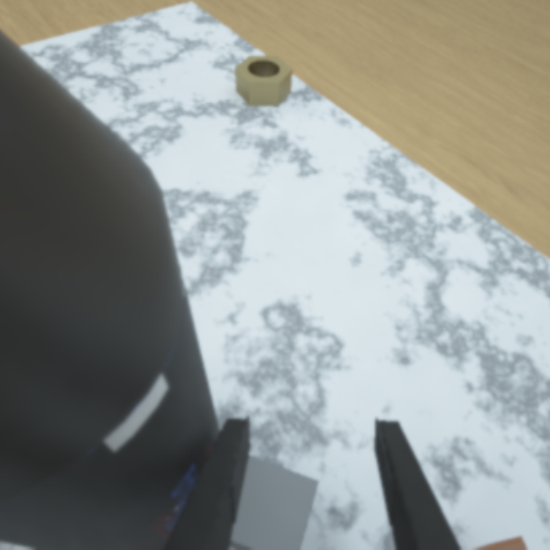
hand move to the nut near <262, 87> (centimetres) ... left: 3.7; up: 13.4; forward: 22.6
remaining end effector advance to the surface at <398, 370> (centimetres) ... 6.9
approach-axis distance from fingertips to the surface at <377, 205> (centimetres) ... 16.0
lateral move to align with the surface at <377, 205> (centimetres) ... right: 4.2
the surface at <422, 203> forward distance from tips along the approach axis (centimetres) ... 16.5
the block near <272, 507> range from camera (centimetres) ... 15.6
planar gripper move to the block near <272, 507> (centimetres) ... left: 1.4; down: 2.9
